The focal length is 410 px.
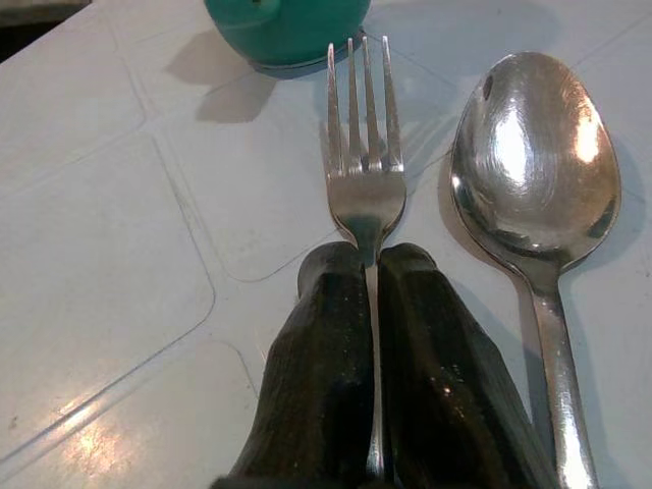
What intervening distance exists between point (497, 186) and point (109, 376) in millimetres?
108

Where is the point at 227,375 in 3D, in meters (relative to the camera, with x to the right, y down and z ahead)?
(-0.023, 0.032, 0.096)

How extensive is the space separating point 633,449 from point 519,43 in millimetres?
155

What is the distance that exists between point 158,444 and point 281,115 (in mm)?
120

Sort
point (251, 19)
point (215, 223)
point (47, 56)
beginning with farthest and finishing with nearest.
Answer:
1. point (47, 56)
2. point (251, 19)
3. point (215, 223)

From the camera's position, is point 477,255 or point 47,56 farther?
point 47,56

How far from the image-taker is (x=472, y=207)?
0.108m

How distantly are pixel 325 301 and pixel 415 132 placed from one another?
3.40 inches

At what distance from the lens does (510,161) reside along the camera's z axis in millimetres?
107

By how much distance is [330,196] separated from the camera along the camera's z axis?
12.8 cm

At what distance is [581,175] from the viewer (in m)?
0.105

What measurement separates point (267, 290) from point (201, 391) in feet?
0.095

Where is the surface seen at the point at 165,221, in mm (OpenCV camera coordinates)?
(-52, -6, 133)

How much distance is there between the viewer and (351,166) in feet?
0.448

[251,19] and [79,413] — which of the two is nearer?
[79,413]

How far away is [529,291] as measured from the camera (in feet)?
0.321

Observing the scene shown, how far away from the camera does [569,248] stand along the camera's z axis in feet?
0.327

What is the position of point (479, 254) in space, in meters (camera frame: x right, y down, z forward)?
(0.039, 0.004, 0.106)

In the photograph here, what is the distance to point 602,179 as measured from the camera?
104mm

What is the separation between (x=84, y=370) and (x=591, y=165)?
0.138m

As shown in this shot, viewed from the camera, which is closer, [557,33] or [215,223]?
[215,223]

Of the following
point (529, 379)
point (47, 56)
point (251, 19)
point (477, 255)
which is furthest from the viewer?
point (47, 56)

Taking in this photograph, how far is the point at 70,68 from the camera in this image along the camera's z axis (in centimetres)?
23.1
